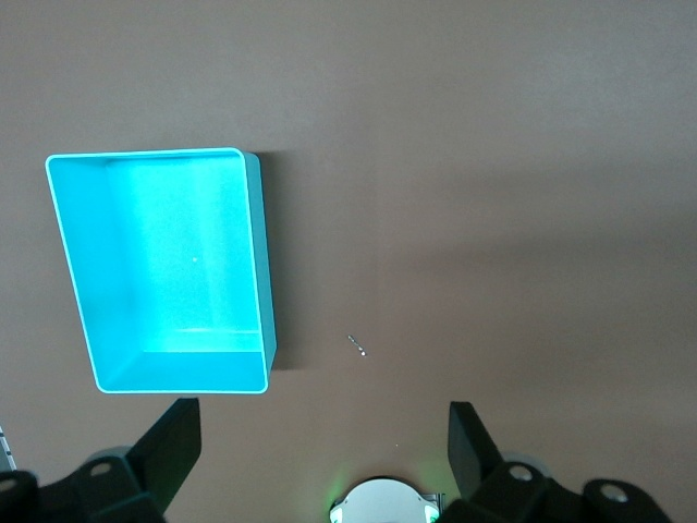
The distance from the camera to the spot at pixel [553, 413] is 24.7 in.
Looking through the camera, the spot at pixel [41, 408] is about 25.5 in away.
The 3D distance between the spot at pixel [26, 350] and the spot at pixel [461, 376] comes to 25.3 in.
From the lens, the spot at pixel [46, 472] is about 26.8 in away.
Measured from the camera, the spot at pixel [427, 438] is 25.4 in away.
